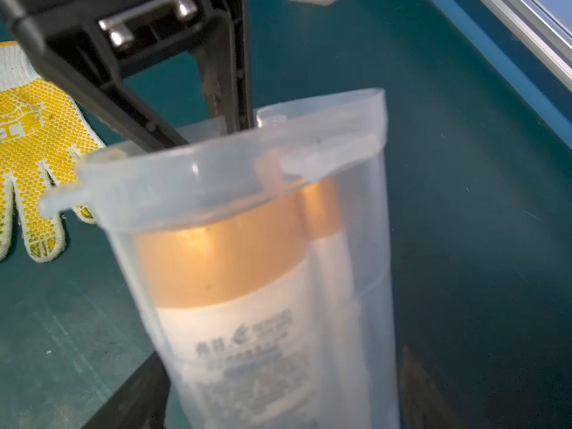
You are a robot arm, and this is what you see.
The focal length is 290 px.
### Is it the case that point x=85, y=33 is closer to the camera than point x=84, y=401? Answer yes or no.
yes

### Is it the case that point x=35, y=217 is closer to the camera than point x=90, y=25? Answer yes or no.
no

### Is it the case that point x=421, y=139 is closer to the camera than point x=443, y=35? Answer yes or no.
yes

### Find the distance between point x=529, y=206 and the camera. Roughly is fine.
368 millimeters

